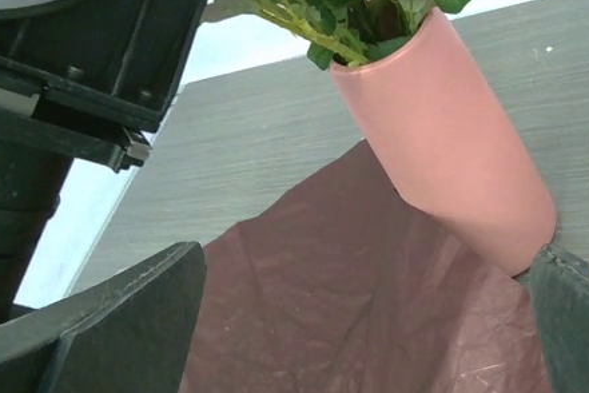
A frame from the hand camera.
the vase range from camera (millimeters) = 408
the vase width estimate (millimeters) = 105
